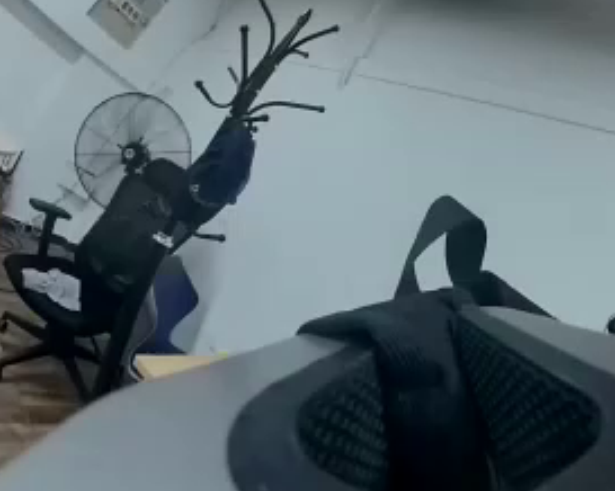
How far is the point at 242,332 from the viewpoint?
191.4 cm

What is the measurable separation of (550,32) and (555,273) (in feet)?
4.331

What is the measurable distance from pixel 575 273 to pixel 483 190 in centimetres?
54.2

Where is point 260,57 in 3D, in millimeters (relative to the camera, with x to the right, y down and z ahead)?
(-431, -1370, 2390)

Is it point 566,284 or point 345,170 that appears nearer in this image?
point 566,284

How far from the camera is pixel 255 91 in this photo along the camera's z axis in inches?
34.83

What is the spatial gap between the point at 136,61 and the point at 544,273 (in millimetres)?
3315

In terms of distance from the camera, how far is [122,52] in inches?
101.04

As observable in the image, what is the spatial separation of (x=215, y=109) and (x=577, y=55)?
7.988 feet

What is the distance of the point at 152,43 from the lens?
8.836 ft

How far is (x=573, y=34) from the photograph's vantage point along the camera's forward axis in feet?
3.860

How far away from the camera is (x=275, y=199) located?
1992 mm

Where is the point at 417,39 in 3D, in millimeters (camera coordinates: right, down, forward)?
(607, -1222, 1707)

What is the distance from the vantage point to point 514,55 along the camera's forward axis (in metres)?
1.356

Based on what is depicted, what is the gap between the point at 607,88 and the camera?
42.17 inches

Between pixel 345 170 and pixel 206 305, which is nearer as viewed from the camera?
pixel 345 170

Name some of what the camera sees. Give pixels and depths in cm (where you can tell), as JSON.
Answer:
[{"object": "black backpack strap", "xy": [462, 456]}, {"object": "fan", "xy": [122, 152], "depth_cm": 217.7}]

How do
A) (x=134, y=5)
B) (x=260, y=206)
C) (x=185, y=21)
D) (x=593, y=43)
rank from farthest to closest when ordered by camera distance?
(x=185, y=21) > (x=134, y=5) > (x=260, y=206) > (x=593, y=43)
